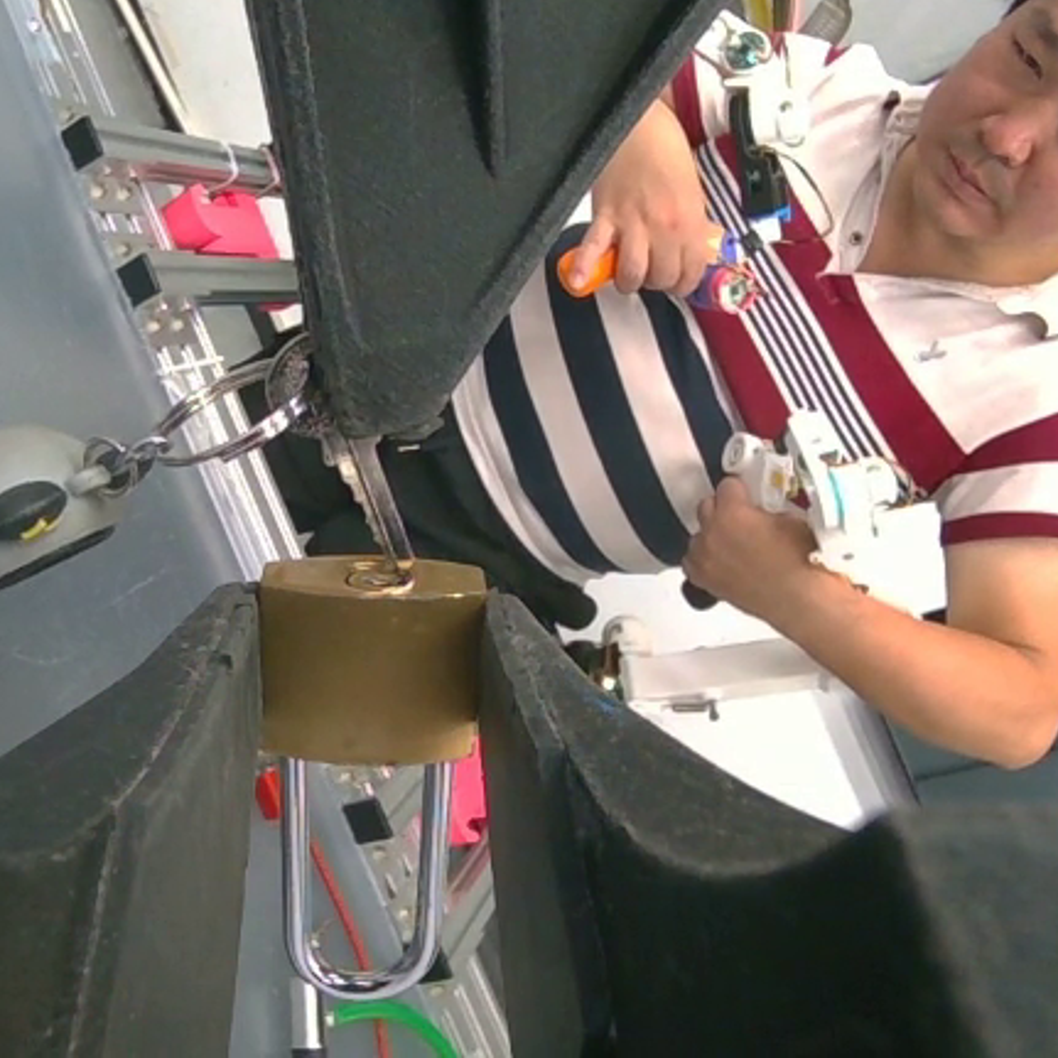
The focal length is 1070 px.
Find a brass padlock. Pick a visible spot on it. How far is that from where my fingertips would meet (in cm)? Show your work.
Where the fingertips would meet: pixel (366, 605), depth ≈ 14.9 cm
Brass padlock: pixel (369, 641), depth ≈ 13.6 cm
Forward = object depth − fingertip depth = 13.6 − 14.9 = -1.3 cm
Right of the fingertips ≈ 0.1 cm
Down from the fingertips ≈ 0.3 cm
Total distance = √(forward² + right² + down²) = √((-1.3)² + 0.1² + 0.3²) = 1.3 cm
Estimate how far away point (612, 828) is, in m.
0.066
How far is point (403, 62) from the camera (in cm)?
11.6
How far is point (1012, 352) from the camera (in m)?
1.003
